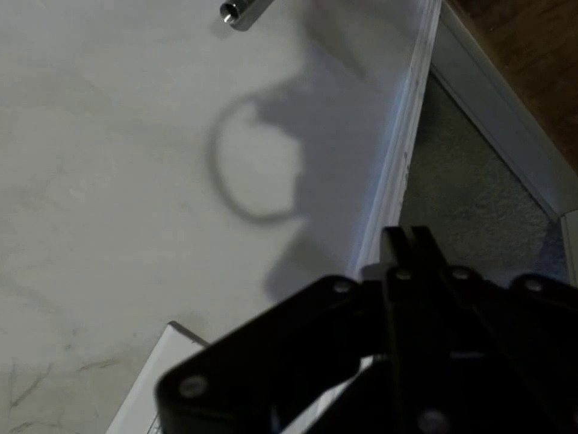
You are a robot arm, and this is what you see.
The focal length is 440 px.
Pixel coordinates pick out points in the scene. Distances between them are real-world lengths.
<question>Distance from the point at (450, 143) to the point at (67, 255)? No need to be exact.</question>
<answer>approx. 1.34 m</answer>
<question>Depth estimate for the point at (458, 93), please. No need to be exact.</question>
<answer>approx. 1.34 m</answer>
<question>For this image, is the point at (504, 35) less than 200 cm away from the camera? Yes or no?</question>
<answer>yes</answer>
